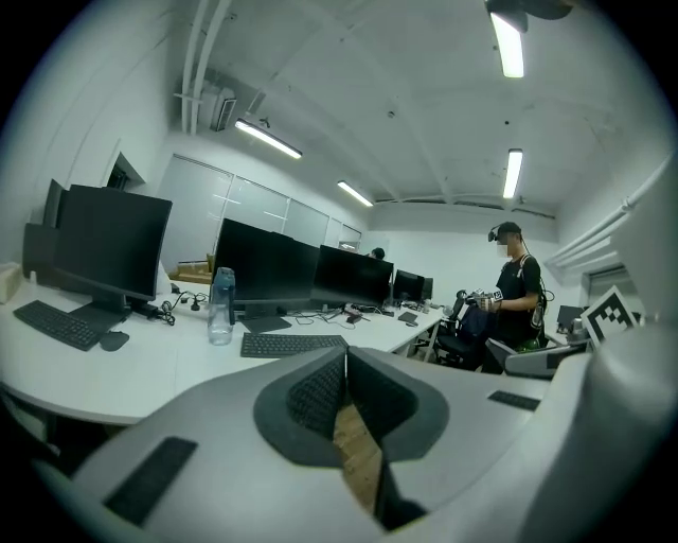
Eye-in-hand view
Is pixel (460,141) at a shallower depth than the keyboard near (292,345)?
nope
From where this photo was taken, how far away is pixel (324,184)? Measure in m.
around 3.65 metres
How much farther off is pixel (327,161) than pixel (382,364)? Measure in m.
around 3.42 metres
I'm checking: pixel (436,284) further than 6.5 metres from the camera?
nope
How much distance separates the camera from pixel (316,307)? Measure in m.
around 1.10 metres
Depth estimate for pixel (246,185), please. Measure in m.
around 2.51 metres
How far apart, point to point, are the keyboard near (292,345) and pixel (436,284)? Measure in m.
around 3.82 metres
